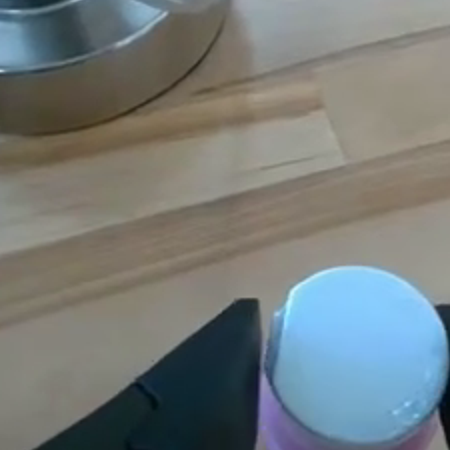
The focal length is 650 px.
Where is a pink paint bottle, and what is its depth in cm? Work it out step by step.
Position in the image: (355, 357)
Endpoints: (265, 369), (439, 403)
Apparent span = sqrt((439 - 265)^2 + (403 - 369)^2) = 177 px
Real span ≈ 2.5 cm
Distance from the camera = focal length * real span / apparent span = 650 * 2.5 / 177 = 9.2 cm
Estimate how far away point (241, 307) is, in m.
0.106
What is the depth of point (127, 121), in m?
0.233
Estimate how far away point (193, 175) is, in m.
0.222
